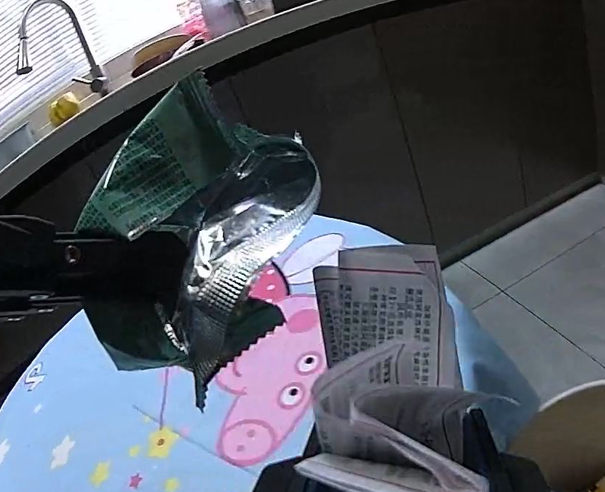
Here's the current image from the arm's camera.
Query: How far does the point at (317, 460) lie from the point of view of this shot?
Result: Approximately 92 millimeters
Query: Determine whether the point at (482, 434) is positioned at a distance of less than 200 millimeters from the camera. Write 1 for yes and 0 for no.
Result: 1
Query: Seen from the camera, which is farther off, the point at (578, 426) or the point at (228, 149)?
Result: The point at (578, 426)
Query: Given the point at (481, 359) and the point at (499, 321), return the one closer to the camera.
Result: The point at (481, 359)
